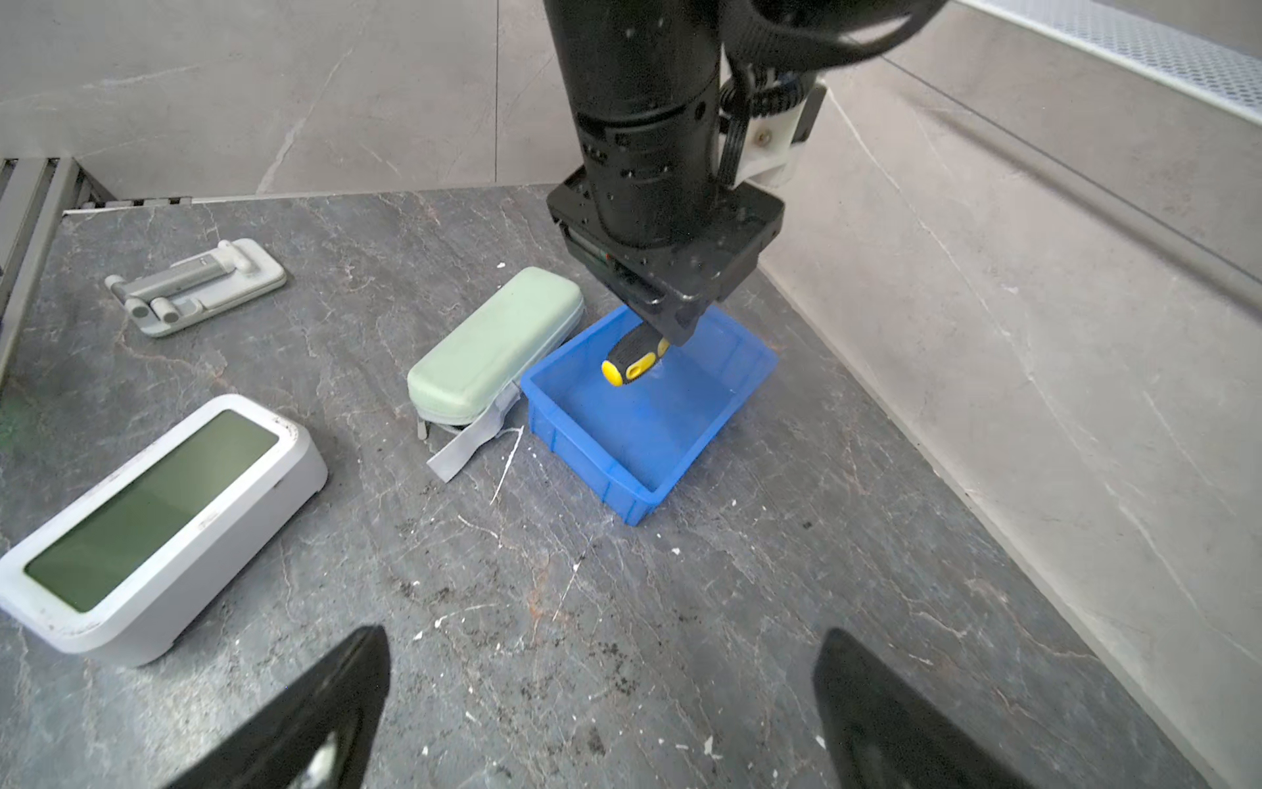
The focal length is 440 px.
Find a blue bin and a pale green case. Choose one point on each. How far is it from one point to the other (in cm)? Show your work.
Blue bin: at (628, 434), depth ≈ 38.0 cm
Pale green case: at (462, 384), depth ≈ 33.4 cm
Offset in the image plane ≈ 13.3 cm
Depth offset = 38.0 - 33.4 = 4.6 cm
Total distance = sqrt(offset in the image plane^2 + depth offset^2) = sqrt(13.3^2 + 4.6^2) = 14.1 cm
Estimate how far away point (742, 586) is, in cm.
32.7
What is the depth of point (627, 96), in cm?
13.9
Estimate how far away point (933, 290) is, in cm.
43.3
